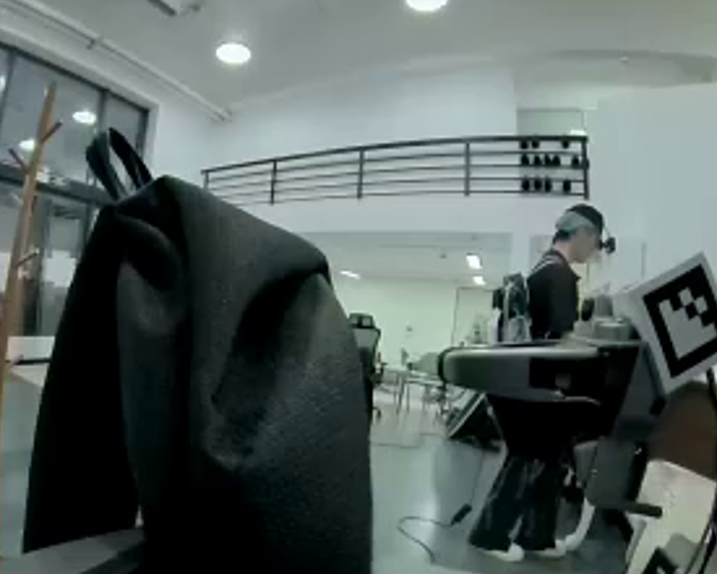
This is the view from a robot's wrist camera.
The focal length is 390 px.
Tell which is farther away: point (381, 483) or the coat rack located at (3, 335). Point (381, 483)
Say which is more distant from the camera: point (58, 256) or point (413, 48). Point (413, 48)
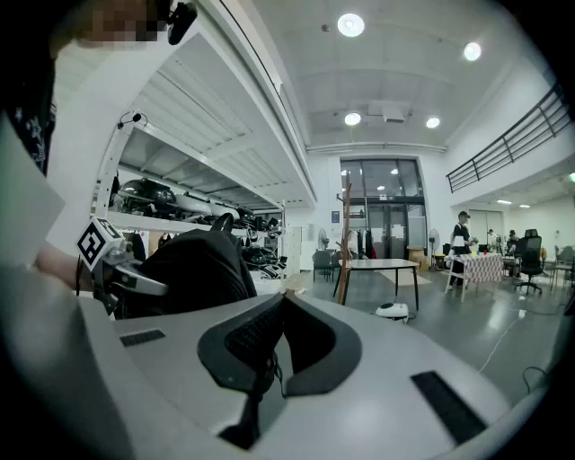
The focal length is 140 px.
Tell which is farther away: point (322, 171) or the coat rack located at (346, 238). Point (322, 171)
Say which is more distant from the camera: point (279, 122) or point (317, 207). Point (317, 207)
